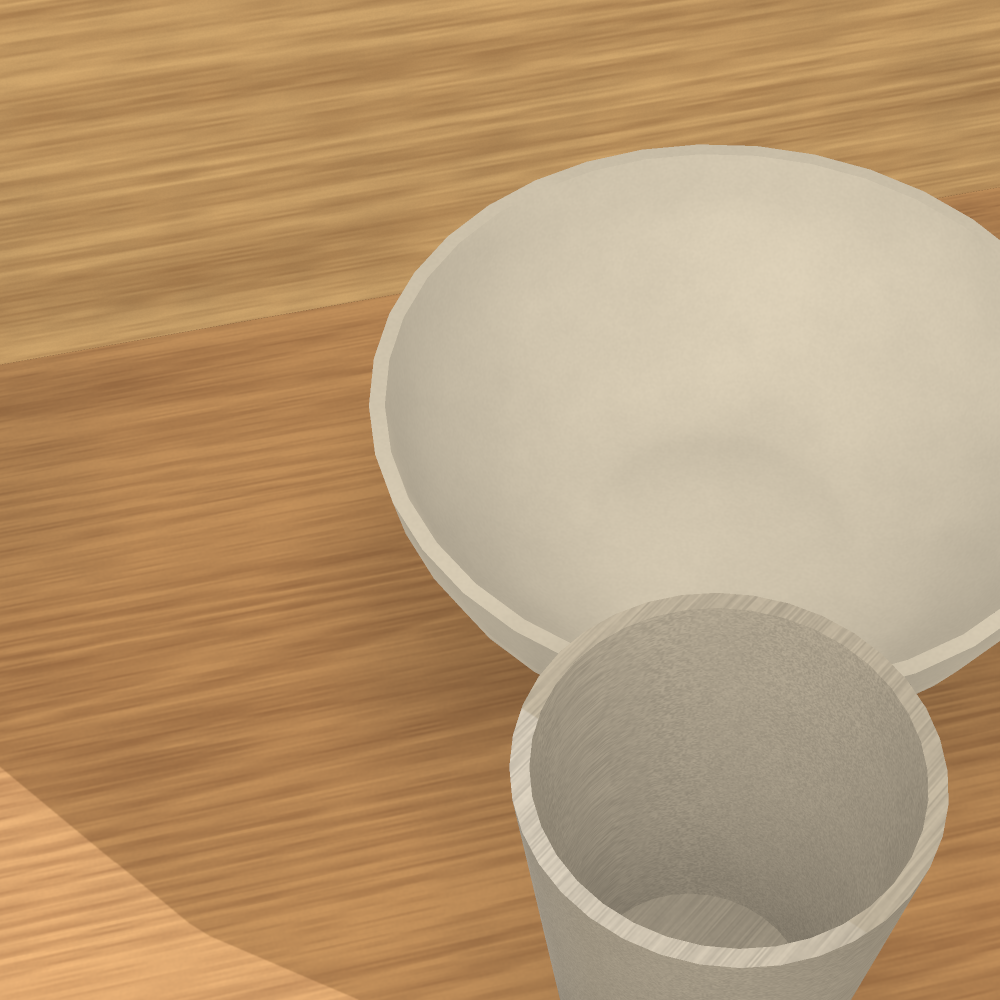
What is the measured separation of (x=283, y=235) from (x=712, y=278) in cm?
46.6

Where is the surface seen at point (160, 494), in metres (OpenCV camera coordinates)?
(-0.072, -0.001, 0.472)

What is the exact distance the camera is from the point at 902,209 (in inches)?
18.14

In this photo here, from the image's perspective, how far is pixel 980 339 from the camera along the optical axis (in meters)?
0.46

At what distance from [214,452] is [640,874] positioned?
0.14 m

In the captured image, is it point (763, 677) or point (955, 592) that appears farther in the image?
point (955, 592)

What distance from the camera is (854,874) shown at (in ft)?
1.22

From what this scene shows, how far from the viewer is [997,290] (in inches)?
17.76

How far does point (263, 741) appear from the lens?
1.421 feet

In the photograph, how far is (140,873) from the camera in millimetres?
415

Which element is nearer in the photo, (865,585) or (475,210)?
(865,585)

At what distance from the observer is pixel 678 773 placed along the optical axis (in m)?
0.38

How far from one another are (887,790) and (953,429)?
0.13 metres

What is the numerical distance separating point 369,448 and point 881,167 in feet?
1.81

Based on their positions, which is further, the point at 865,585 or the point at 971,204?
the point at 971,204

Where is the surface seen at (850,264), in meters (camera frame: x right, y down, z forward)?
(0.074, -0.050, 0.473)

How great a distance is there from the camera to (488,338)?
46.4 cm
